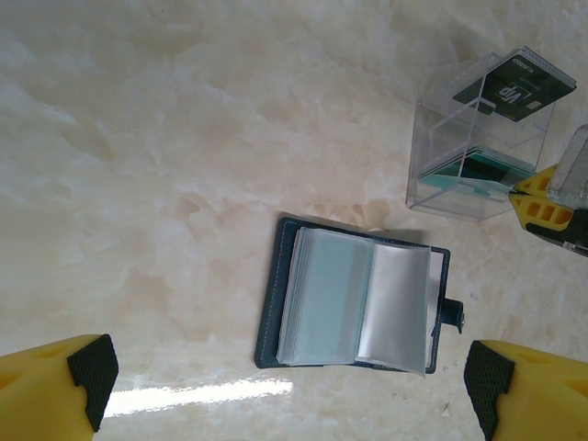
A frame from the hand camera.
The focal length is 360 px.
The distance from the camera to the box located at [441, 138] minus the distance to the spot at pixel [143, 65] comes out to 0.12 metres.
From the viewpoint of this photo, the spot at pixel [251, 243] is 0.24 metres away.
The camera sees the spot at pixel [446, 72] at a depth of 0.33 metres.
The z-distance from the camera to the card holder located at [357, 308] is 0.27 metres.
